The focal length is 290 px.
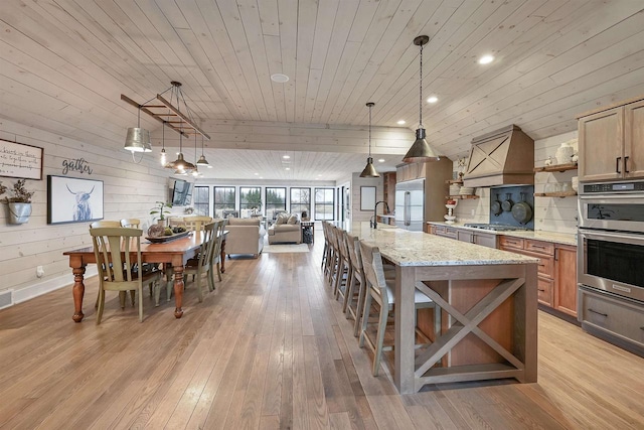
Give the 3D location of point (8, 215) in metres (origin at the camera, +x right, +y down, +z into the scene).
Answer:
(-3.72, 0.00, 3.43)

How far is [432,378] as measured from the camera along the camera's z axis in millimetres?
1947

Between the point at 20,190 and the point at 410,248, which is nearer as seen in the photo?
the point at 410,248

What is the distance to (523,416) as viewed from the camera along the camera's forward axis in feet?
5.54

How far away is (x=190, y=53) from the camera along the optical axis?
2.98m

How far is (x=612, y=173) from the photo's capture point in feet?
8.28

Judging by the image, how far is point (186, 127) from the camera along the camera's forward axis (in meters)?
4.57

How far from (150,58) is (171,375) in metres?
3.05

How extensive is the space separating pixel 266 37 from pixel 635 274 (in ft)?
12.4

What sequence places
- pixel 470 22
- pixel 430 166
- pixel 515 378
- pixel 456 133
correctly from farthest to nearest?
pixel 430 166, pixel 456 133, pixel 470 22, pixel 515 378

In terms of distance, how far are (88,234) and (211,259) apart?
242 cm

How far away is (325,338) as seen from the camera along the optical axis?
267 cm

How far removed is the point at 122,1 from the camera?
87.7 inches

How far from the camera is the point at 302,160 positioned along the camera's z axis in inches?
281

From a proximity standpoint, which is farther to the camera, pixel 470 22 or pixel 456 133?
pixel 456 133

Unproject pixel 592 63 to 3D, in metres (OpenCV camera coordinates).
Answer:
(2.51, -1.40, 2.68)

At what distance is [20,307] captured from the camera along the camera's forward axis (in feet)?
11.2

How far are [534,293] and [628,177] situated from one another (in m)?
1.45

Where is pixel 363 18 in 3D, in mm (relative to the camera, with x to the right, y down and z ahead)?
(348, -1637, 2408)

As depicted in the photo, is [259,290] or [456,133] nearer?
[259,290]

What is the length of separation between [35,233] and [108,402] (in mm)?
3308

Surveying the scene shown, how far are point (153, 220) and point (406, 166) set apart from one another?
615 cm

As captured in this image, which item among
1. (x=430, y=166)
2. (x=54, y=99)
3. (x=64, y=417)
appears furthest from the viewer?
(x=430, y=166)
